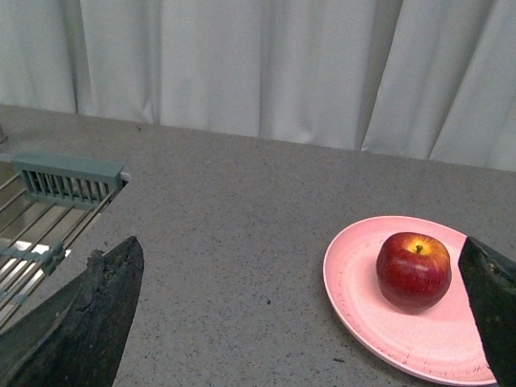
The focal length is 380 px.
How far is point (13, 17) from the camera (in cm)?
71.9
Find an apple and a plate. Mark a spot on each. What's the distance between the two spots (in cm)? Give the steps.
Apple: pixel (412, 265), depth: about 38.7 cm
Plate: pixel (433, 345), depth: about 39.0 cm
Difference in the image plane: about 8.7 cm
Depth difference = 39.0 - 38.7 = 0.3 cm
Total distance = sqrt(difference in the image plane^2 + depth difference^2) = sqrt(8.7^2 + 0.3^2) = 8.7 cm
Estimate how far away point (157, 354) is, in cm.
37.0
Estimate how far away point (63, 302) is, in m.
0.072
